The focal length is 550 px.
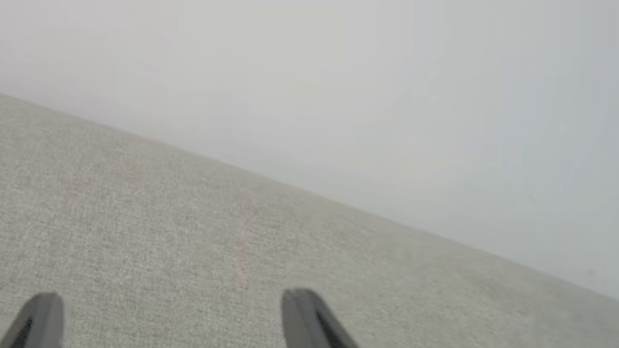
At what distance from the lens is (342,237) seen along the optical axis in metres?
0.422

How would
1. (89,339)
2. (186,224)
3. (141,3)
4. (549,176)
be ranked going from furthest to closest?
(549,176) > (141,3) > (186,224) > (89,339)

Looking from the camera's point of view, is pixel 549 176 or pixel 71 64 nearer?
pixel 71 64

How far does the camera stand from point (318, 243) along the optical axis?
39.6 centimetres

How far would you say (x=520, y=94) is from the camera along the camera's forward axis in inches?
26.72

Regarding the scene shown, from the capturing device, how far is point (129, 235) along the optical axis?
12.09 inches

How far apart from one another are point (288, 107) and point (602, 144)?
0.377m

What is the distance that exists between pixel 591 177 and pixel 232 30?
0.476 metres

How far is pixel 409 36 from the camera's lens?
0.618 metres

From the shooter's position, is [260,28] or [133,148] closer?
[133,148]

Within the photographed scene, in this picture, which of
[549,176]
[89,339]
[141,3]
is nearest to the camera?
[89,339]

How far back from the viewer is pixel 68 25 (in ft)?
1.757

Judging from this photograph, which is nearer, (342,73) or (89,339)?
(89,339)

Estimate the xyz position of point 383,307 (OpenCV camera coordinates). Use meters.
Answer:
(0.044, 0.082, 0.354)

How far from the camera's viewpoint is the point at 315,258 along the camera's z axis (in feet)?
1.222

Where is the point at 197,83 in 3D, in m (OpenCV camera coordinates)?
(-0.120, -0.100, 0.594)

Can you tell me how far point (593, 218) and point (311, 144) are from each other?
387 mm

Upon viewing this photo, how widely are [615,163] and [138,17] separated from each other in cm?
58.5

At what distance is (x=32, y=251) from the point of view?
26.0 cm

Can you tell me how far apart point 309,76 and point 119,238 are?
1.188 feet

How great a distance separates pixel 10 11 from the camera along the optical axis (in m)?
0.516

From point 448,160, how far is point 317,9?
246 mm

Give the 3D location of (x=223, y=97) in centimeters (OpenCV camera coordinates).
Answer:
(-9.4, -8.5, 60.7)
